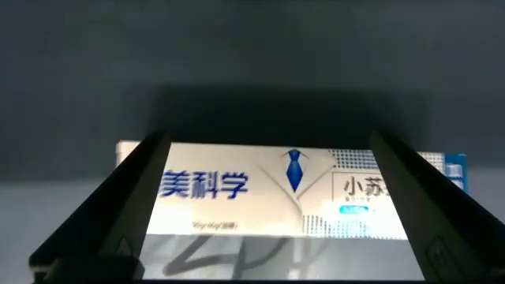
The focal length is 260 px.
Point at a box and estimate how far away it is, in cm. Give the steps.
Location: (245, 190)
Endpoints: (276, 235), (278, 146)
Apparent span = sqrt((278 - 276)**2 + (235 - 146)**2) = 89 px
True span ~ 5.4 cm
Depth = focal length * true span / apparent span = 260 * 5.4 / 89 = 15.8 cm
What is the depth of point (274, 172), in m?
0.161
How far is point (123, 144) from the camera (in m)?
0.168
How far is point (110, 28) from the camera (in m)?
0.224
